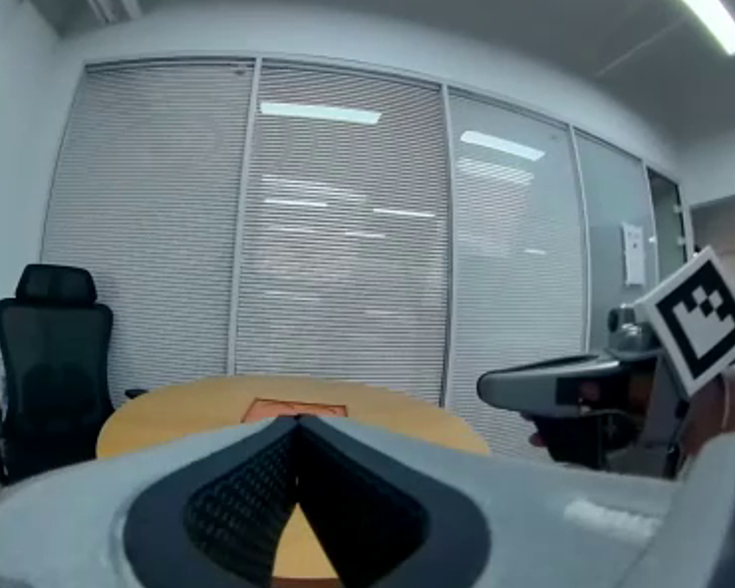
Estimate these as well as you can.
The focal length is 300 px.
**Question:** Along the viewing direction, how far away is the table at x=151, y=428? Roughly is fine.
**Answer:** It's 0.6 m away.

**Question:** What's the length of the vector from the table at x=151, y=428 to the spot at pixel x=70, y=94? Roughly is fine.
**Answer:** Around 1.9 m, point to point.

**Question:** Please tell me the depth of the spot at pixel x=545, y=304 as seen from the camera. Roughly is fine.
**Answer:** It's roughly 1.9 m from the lens.

**Question:** Is it the spot at pixel x=294, y=394 or the spot at pixel x=461, y=384 that's farther from the camera?
**Answer:** The farther one is the spot at pixel x=461, y=384.

**Question:** Which one is less deep in the scene, the spot at pixel x=376, y=4 or the spot at pixel x=211, y=167?
**Answer:** Looks like the spot at pixel x=211, y=167.

**Question:** depth from camera for the spot at pixel x=70, y=94
Roughly is fine.
**Answer:** About 1.0 m.

